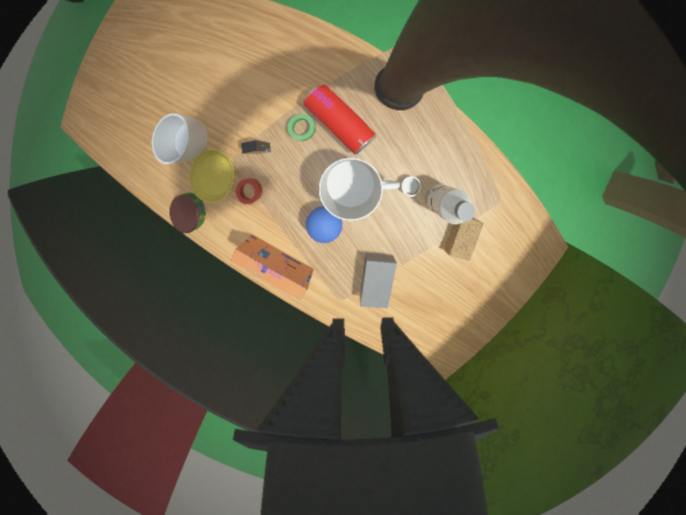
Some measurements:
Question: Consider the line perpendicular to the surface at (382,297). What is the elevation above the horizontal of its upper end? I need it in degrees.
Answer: 90

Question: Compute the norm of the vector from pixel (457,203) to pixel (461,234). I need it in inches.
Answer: 5

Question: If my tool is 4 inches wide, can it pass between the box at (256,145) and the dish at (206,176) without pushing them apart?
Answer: no

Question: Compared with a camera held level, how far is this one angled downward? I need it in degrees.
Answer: 68

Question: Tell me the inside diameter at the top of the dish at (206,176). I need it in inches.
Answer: 4

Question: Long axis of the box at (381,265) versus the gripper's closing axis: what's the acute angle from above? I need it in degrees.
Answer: 85

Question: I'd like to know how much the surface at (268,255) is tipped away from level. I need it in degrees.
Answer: 90

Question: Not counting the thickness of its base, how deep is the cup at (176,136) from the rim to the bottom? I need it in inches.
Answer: 3

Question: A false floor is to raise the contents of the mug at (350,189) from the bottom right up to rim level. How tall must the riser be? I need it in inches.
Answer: 4

